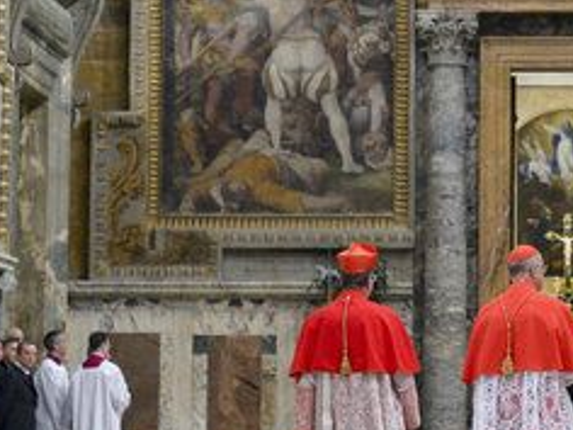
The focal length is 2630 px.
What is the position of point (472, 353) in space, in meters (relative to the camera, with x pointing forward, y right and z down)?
(13.64, 0.96, 0.72)

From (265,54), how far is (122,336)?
328 centimetres

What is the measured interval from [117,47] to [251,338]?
338 centimetres

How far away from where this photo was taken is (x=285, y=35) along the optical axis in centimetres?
2743

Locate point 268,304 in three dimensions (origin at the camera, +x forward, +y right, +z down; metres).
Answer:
(27.05, -0.19, 0.92)

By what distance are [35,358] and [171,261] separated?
5013mm

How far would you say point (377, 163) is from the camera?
27.4 meters

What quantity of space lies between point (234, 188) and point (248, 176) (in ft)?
0.65

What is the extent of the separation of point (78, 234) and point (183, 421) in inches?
89.2

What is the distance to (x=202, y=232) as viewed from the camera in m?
27.3

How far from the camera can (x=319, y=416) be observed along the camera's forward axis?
13.6 m

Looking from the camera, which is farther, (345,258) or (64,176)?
(64,176)

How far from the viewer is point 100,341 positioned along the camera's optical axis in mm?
23114

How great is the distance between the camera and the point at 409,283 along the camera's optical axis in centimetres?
2723

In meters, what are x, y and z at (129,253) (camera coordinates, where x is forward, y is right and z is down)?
(27.32, -1.61, 0.40)

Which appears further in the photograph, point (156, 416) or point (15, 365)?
point (156, 416)

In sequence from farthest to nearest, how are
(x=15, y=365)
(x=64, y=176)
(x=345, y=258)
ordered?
(x=64, y=176) → (x=15, y=365) → (x=345, y=258)

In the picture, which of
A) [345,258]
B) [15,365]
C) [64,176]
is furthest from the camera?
[64,176]

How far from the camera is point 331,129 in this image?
27344 millimetres

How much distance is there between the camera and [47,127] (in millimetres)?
26199

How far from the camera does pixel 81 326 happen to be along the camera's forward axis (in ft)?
88.6

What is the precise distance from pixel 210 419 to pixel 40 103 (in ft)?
12.0
